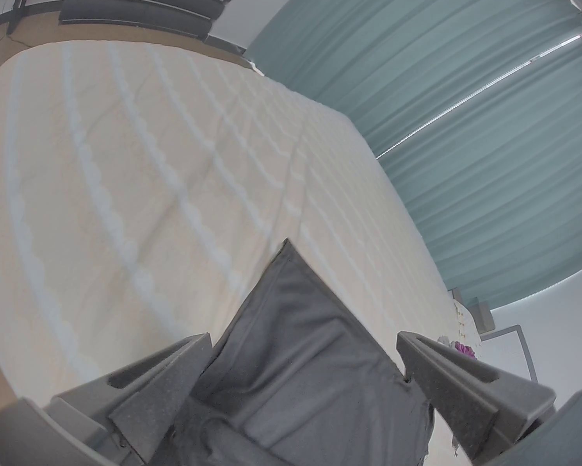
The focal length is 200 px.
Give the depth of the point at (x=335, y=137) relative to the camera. 28.3 in.
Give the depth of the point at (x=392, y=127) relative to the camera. 49.6 in.
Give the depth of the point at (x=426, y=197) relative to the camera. 51.0 in.
